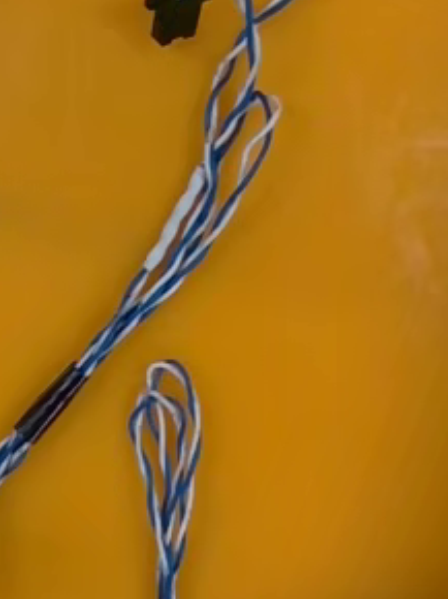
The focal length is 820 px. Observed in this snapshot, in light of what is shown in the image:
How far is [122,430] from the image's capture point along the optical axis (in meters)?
0.17

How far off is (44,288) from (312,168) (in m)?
0.06

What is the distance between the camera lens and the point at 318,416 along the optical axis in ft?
0.58

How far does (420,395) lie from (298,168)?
5.5 centimetres

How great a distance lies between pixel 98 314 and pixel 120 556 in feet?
0.18

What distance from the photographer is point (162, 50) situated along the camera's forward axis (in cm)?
16.6

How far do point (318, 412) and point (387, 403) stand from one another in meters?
0.01

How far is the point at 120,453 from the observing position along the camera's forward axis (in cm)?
17.6

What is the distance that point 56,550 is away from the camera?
0.584 ft

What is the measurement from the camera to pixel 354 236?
0.568 feet

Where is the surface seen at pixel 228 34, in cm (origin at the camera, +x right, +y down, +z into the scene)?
(0.1, -5.0, 16.6)

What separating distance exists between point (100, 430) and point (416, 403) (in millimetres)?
69

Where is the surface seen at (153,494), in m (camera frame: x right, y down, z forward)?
(-0.015, 0.043, 0.174)

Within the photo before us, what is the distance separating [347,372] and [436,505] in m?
0.04

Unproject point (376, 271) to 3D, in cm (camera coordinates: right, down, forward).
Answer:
(3.2, -0.5, 17.4)

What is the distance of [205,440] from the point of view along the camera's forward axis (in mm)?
177

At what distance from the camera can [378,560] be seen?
18.4 centimetres

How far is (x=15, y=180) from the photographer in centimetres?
16.7
